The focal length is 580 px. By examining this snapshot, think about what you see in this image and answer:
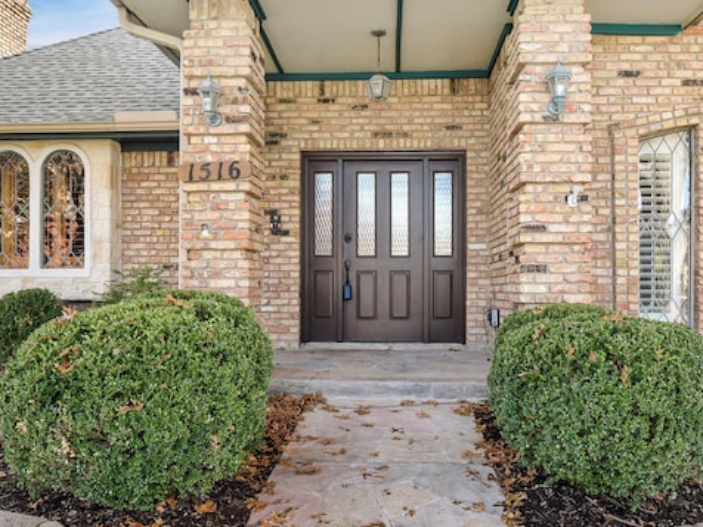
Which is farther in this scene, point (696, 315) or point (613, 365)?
point (696, 315)

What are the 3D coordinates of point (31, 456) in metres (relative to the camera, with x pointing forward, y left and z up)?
(2.52, 1.37, -0.83)

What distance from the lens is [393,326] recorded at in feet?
20.5

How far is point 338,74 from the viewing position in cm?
616

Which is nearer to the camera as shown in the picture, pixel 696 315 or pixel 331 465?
pixel 331 465

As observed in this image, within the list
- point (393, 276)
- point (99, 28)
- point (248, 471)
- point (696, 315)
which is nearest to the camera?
point (248, 471)

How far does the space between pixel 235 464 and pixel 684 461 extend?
79.9 inches

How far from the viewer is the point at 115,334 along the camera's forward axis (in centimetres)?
254

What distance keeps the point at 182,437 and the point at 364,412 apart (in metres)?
1.71

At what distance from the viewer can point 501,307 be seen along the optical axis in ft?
17.5

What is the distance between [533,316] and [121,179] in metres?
5.21

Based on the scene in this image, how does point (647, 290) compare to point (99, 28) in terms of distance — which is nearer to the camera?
point (647, 290)

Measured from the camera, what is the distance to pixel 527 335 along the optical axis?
2.93m

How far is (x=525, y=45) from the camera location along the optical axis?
4.43 meters

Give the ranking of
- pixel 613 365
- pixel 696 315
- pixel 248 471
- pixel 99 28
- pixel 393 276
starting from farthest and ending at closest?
pixel 99 28, pixel 393 276, pixel 696 315, pixel 248 471, pixel 613 365

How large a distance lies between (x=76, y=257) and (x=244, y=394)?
16.1 ft

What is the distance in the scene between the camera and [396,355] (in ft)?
18.0

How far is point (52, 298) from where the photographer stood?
5.74 metres

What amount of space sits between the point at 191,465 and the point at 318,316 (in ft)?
12.3

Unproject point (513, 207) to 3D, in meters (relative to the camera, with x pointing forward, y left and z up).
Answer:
(4.75, -1.32, 0.46)

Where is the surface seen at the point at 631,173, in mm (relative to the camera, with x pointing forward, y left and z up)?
(5325, -2575, 827)

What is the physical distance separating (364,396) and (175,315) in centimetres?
195

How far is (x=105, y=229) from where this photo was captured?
672 centimetres
